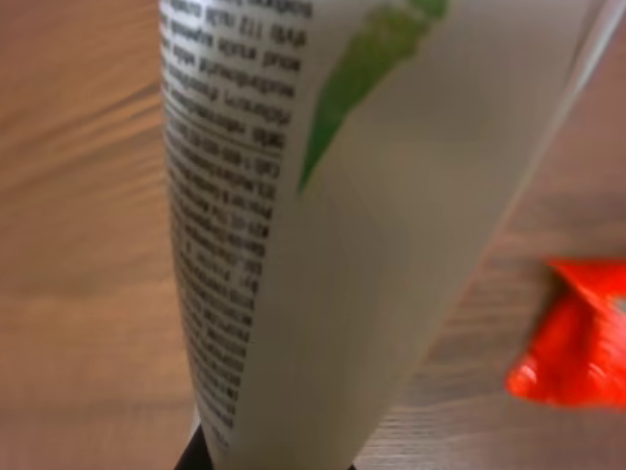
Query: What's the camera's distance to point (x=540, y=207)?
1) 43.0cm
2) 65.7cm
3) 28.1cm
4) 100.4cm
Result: 3
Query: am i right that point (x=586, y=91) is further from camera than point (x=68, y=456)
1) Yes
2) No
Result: 2
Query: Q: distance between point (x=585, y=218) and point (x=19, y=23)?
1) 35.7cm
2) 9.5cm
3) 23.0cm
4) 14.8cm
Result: 1
